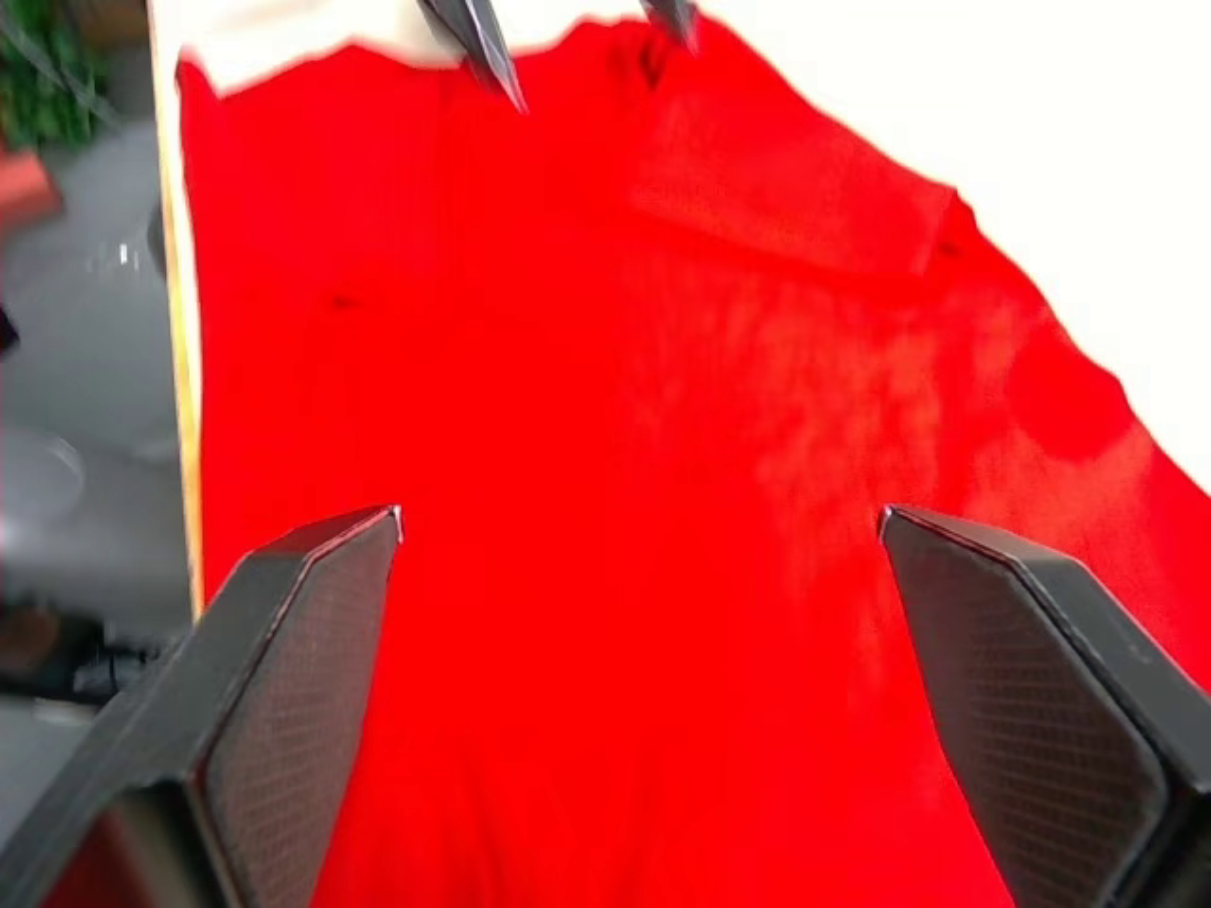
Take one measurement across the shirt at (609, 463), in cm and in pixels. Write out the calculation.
True size ≈ 29.0 cm
Opposite edges: (201, 463), (1174, 463)
Apparent size = 1174 - 201 = 973 px
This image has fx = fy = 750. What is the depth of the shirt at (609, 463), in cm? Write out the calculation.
Depth = focal length * true size / apparent size = 750 * 29.0 / 973 = 22.4 cm
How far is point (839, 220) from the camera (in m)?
0.284
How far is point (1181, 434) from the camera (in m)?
0.228
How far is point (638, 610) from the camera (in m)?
0.202
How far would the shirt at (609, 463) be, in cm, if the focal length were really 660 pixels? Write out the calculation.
Depth = focal length * true size / apparent size = 660 * 29.0 / 973 = 19.7 cm
